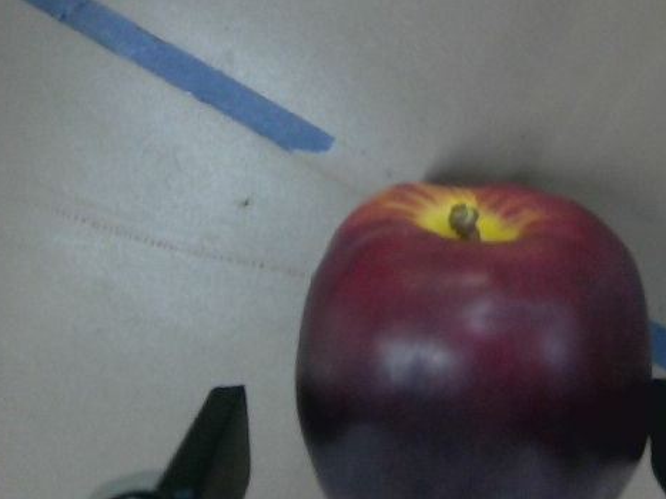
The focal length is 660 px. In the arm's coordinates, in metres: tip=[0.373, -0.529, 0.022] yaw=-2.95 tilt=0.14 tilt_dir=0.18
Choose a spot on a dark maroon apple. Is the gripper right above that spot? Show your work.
Dark maroon apple: pixel (474, 365)
Where the gripper would land: (445, 396)
Gap right in the image ≈ 0.008 m
Gap up in the image ≈ 0.026 m
Image right, in the arm's axes = (cos(yaw), sin(yaw)) = (cos(-2.95), sin(-2.95)) = (-0.982, -0.190)
Image up, in the arm's axes = (-sin(yaw), cos(yaw)) = (0.190, -0.982)
Move = gap right × image right + gap up × image up = 0.008 × (-0.982, -0.190) + 0.026 × (0.190, -0.982) = (-0.003, -0.027) m
Goal = tip + move = (0.373, -0.529) + (-0.003, -0.027) = (0.370, -0.556) m
Length of the move = √((-0.003)² + (-0.027)²) = 0.027 m
Lined up (within 0.02 m)? 0.027 ≥ 0.02, so no
